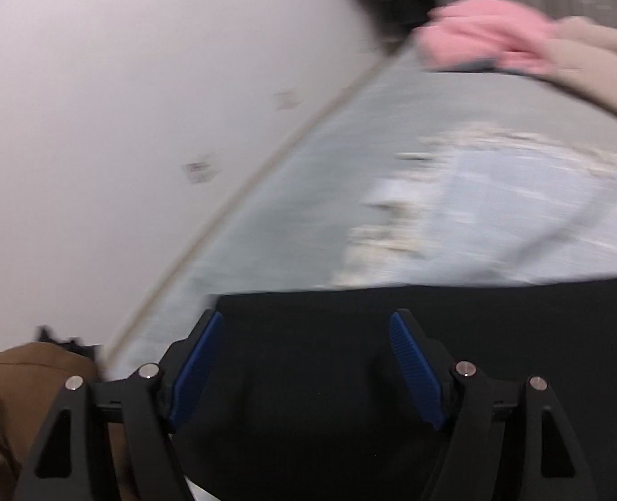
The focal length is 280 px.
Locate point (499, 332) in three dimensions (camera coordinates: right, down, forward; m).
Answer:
(0.118, 0.051, 0.136)

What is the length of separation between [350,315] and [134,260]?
87.9 centimetres

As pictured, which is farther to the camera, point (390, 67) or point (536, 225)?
point (390, 67)

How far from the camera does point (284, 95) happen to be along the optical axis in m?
1.055

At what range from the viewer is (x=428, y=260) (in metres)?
0.194

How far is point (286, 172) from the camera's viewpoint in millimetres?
333

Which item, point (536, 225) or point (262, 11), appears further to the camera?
point (262, 11)

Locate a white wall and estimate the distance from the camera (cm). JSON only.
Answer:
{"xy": [113, 116], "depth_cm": 63.6}

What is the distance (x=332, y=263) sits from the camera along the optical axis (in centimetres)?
22.4

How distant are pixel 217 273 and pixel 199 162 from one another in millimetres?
780

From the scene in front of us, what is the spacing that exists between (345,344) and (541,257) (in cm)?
16.4

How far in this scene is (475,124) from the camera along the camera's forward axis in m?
0.290

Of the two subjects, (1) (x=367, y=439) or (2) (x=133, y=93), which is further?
(2) (x=133, y=93)

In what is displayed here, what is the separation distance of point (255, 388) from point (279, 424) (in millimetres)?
32

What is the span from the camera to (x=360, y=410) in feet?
0.458

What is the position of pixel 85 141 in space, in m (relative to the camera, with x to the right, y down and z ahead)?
(-0.684, -0.330, 0.597)

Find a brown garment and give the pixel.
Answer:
[9,411]

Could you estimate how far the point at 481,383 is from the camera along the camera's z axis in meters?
0.064

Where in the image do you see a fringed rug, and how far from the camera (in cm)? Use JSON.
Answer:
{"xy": [520, 220], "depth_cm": 17.9}

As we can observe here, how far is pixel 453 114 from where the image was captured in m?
0.318
